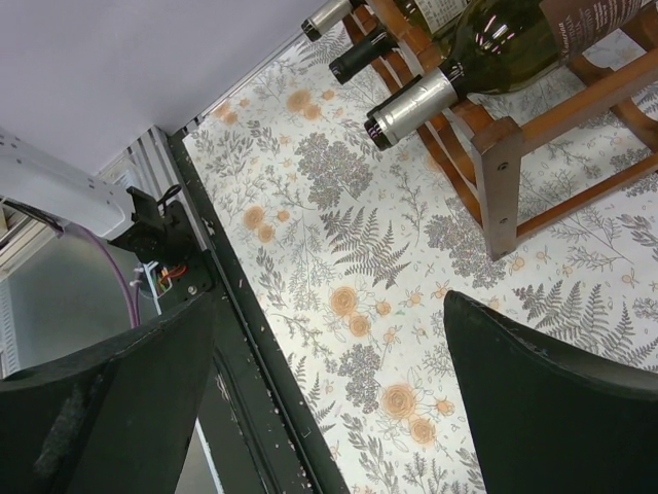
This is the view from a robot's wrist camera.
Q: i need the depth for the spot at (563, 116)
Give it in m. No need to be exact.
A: I'd estimate 0.27 meters.
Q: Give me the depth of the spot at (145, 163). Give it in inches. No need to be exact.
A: 32 inches, roughly.
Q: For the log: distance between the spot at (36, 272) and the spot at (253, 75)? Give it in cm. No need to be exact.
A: approx 61 centimeters
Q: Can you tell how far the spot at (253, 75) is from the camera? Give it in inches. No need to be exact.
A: 30 inches, roughly.
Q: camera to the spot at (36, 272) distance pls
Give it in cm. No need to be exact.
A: Roughly 84 centimeters from the viewpoint.
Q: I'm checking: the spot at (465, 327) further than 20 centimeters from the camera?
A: No
